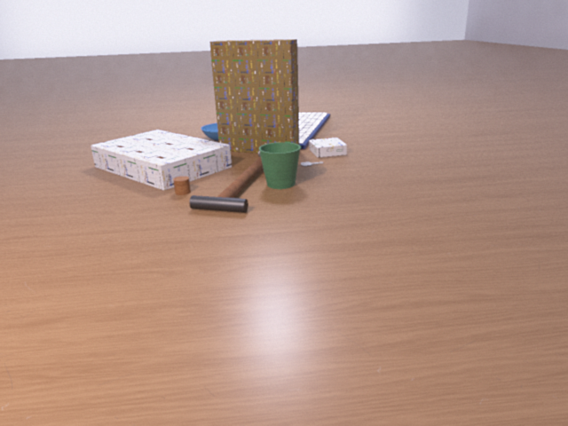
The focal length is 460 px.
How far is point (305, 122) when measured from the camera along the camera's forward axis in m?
1.488

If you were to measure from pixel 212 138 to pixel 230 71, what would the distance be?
24.2cm

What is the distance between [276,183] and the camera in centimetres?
96.9

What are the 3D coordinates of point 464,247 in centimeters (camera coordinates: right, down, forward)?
(28.0, 5.3, 71.0)

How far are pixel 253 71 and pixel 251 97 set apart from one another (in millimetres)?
64

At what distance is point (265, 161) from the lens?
0.955m

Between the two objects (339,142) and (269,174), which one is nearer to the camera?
(269,174)

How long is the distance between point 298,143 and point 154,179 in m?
0.410

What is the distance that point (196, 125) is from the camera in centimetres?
158.7

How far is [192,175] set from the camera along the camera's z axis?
1.041 m

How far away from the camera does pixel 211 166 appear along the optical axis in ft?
3.542

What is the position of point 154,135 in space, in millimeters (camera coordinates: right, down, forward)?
(-346, -208, 1225)

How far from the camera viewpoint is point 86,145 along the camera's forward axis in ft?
4.549

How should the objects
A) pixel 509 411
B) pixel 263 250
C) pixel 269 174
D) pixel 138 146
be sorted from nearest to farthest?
pixel 509 411 → pixel 263 250 → pixel 269 174 → pixel 138 146

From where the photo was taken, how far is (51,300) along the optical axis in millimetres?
613

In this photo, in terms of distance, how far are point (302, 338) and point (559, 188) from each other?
69.6 centimetres

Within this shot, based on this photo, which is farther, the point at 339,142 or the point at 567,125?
the point at 567,125
